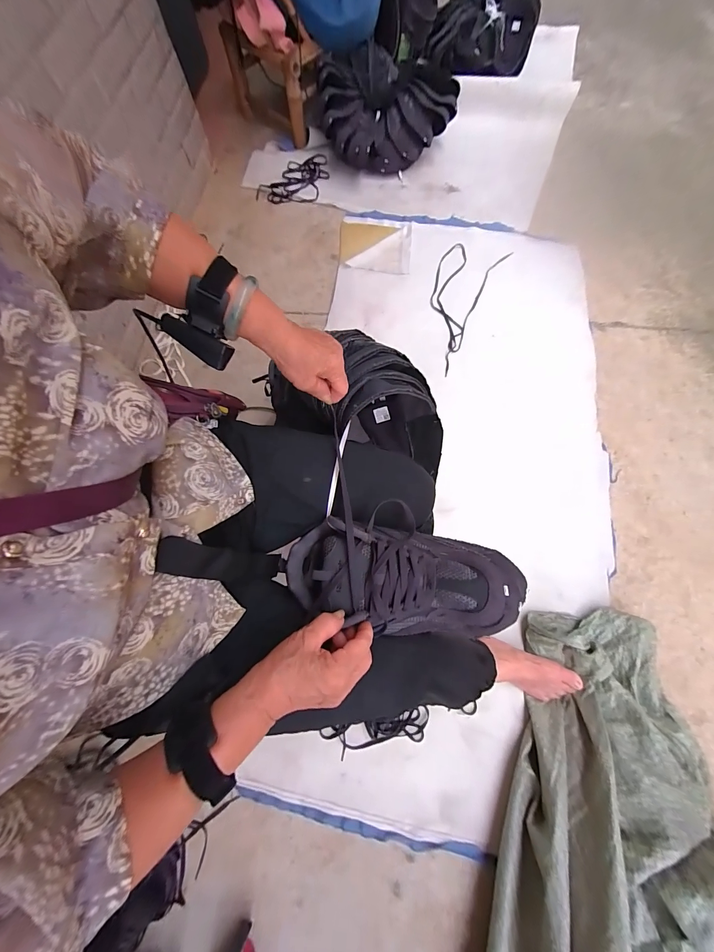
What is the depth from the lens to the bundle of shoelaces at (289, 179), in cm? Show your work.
Edges: (258, 198), (326, 157)
Actual size across the line of sight ≈ 27.6 cm
Size in pixels = √((326 − 258)² + (198 − 157)²) = 79 px
Focal length ≈ 340 px
Depth = focal length × actual size / size in pixels = 340 × 27.6 / 79 = 118.8 cm
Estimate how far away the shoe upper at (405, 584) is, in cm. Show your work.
Edges: (285, 563), (523, 604)
Actual size across the line of sight ≈ 28.3 cm
Size in pixels = √((523 − 285)² + (604 − 563)²) = 242 px
Depth = focal length × actual size / size in pixels = 340 × 28.3 / 242 = 39.8 cm
